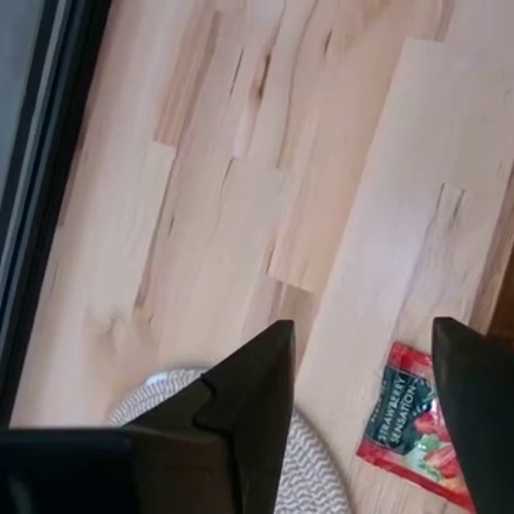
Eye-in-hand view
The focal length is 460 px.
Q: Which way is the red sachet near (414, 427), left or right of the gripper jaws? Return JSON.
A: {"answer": "right"}
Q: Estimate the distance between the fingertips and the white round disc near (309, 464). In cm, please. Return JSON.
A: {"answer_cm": 17}
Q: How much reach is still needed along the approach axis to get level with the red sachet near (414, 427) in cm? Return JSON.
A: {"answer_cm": 10}
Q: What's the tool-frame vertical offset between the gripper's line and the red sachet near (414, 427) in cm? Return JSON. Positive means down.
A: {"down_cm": 10}
